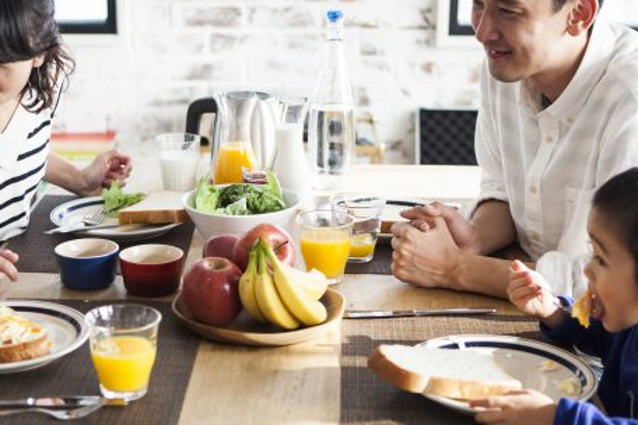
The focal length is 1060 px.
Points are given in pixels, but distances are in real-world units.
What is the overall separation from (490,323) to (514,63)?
21.1 inches

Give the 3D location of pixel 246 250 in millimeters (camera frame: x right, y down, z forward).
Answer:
(-101, 54, 1479)

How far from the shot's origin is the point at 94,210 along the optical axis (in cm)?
204

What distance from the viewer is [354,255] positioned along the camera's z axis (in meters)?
1.80

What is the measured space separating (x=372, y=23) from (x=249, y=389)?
268 cm

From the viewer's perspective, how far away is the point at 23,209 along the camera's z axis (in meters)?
2.05

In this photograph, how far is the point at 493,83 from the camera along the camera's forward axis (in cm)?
215

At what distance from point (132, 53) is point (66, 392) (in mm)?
2698

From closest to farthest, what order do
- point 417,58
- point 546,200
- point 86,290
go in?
point 86,290, point 546,200, point 417,58

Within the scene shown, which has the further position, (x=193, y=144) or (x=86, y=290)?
(x=193, y=144)

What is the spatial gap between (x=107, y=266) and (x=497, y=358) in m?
0.60

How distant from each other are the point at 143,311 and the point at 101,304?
28 cm

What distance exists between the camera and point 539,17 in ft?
5.98

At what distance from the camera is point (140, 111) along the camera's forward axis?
3867 mm

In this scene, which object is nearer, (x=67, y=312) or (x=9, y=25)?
(x=67, y=312)

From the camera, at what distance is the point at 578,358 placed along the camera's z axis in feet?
4.59

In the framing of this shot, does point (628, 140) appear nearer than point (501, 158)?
Yes

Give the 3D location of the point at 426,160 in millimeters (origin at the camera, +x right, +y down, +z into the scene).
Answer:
(387, -191, 3887)

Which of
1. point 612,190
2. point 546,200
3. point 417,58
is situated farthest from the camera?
point 417,58

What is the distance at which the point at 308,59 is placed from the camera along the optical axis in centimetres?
384

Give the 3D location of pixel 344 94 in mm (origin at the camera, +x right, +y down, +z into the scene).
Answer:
(54, -249, 2244)

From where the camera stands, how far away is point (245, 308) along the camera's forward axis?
1448 millimetres

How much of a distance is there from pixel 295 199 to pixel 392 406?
637mm
